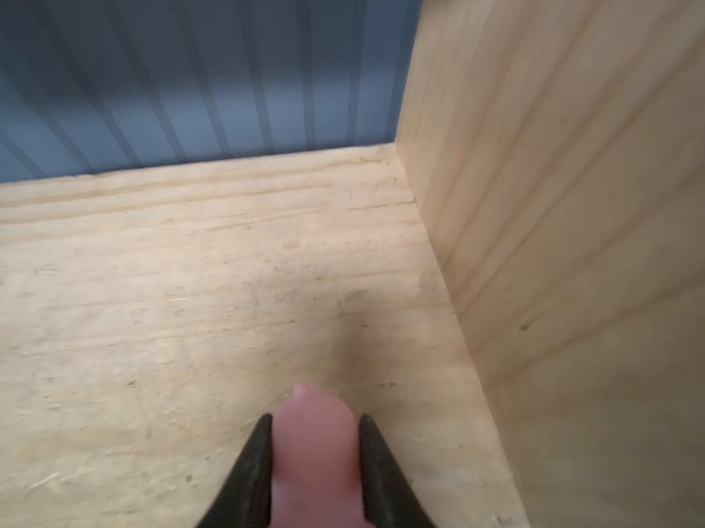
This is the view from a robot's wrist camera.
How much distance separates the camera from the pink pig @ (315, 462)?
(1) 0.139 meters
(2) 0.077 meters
(2) 0.077 meters
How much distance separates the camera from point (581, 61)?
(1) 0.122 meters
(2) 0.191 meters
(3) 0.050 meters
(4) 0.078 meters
(4) 0.078 meters
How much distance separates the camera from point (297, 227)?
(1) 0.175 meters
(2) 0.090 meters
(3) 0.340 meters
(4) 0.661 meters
(1) 0.175 meters
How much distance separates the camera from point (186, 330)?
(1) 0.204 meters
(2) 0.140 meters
(2) 0.140 meters
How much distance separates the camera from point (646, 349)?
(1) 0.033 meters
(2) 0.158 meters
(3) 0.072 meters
(3) 0.072 meters
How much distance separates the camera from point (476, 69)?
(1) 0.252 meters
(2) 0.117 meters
(2) 0.117 meters
